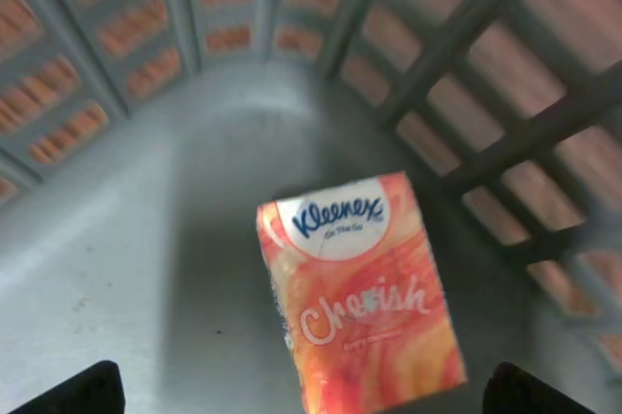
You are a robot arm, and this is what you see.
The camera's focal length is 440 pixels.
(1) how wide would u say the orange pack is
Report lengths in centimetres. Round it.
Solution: 5 cm.
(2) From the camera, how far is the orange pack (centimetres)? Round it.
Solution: 14 cm.
